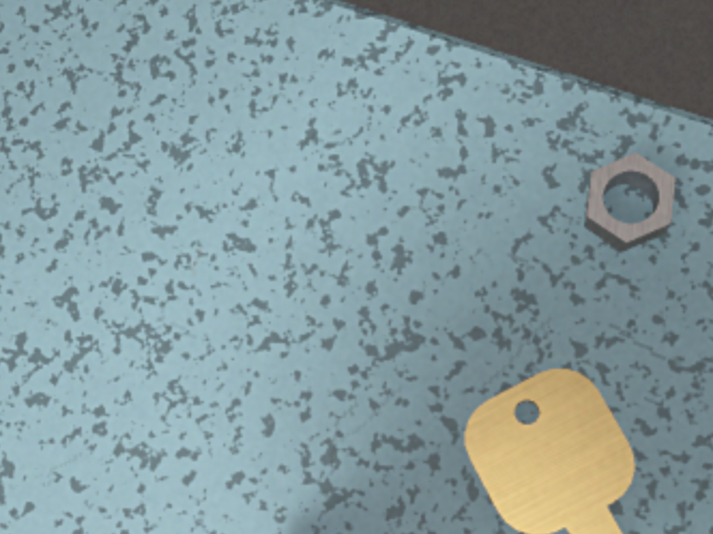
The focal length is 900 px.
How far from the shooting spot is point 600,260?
0.488ft

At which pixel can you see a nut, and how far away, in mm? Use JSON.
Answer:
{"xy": [641, 179], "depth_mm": 147}

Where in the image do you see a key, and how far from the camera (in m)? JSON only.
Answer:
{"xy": [576, 496], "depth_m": 0.138}

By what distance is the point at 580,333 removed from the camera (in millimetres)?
147

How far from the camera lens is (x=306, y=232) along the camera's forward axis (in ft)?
0.521

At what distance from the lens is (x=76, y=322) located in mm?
162

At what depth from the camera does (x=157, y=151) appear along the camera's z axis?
0.167m

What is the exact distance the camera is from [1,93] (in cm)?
17.6

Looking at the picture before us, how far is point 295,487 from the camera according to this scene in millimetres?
149
